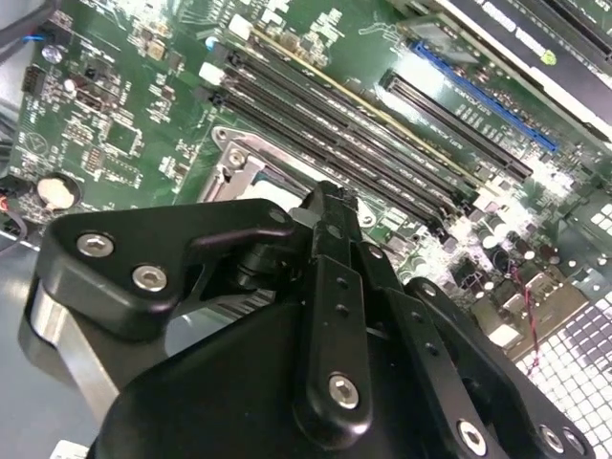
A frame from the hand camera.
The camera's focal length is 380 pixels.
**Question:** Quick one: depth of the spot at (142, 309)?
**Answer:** 0.065 metres

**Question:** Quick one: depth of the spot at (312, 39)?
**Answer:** 0.175 metres

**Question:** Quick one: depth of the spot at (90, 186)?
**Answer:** 0.216 metres

